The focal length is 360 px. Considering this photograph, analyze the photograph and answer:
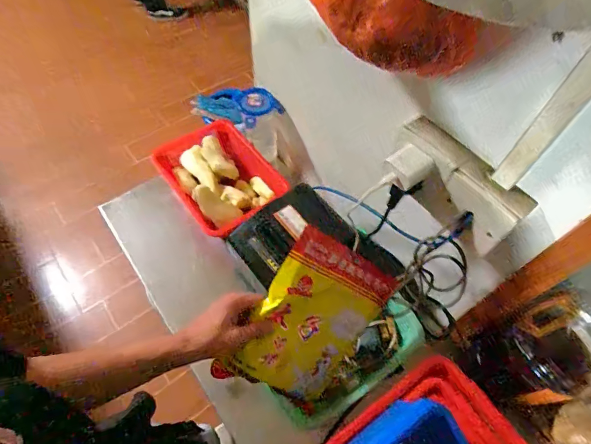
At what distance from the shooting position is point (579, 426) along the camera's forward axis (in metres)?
0.509

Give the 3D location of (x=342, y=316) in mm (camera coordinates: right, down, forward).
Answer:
(67, 136, 520)

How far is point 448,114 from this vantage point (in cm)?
42.0

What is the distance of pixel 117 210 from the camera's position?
79.2cm

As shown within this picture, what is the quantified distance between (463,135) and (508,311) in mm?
255

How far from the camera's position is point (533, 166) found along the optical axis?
36.7 cm

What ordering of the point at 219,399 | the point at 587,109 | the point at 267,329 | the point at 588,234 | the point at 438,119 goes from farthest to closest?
the point at 219,399, the point at 267,329, the point at 438,119, the point at 588,234, the point at 587,109

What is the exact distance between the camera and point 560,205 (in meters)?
0.367

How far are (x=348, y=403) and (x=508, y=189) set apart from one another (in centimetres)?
36.5

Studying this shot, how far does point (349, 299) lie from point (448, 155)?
9.28 inches

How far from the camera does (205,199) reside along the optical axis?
71.3 cm

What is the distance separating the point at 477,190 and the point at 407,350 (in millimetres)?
304

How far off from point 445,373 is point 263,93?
0.584 m

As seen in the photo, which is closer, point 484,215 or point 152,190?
point 484,215

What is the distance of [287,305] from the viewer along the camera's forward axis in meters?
0.488

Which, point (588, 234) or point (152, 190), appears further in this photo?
point (152, 190)

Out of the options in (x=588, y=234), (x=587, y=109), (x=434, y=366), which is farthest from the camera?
(x=434, y=366)

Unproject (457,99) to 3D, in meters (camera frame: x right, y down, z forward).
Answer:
(0.180, -0.137, 0.401)

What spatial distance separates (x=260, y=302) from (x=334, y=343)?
13.4cm

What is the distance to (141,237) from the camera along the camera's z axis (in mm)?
766

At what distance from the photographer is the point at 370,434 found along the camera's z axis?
1.600 feet

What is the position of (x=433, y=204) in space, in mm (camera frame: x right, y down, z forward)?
(179, -23, 469)

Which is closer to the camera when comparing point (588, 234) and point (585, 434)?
point (588, 234)
